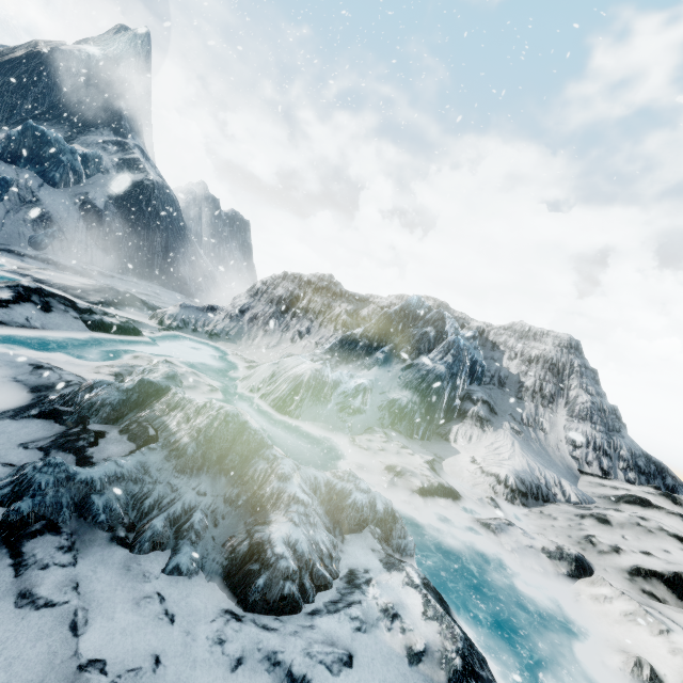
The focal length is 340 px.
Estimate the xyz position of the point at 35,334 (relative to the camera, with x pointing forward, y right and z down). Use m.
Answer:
(8.71, -7.80, -0.18)

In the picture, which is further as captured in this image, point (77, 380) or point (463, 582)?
point (77, 380)

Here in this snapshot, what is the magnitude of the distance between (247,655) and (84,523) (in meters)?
1.85

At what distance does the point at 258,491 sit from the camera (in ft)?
13.5

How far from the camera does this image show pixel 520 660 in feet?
13.3

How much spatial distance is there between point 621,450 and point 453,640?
1224 cm

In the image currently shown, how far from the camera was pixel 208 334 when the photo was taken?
1594 centimetres

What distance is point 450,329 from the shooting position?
51.5 feet

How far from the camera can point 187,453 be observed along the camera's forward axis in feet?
13.5

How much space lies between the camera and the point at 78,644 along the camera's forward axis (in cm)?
234

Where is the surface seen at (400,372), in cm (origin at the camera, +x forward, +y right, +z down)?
(1295, 225, 119)

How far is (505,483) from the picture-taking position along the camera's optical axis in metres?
8.55

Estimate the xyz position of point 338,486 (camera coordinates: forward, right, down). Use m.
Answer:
(4.81, -0.04, 2.04)

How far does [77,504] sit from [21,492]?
44cm

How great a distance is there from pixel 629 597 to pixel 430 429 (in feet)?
20.9

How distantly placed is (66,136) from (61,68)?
11538 mm

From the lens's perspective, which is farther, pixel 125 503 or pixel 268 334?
pixel 268 334

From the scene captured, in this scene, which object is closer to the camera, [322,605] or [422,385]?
[322,605]

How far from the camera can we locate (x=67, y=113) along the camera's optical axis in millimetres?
40656

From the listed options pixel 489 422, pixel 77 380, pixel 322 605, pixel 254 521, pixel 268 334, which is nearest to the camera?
pixel 322 605

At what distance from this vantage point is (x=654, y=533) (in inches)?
273

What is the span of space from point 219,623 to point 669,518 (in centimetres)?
1047

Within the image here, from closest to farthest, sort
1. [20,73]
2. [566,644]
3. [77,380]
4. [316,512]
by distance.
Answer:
[316,512] → [566,644] → [77,380] → [20,73]
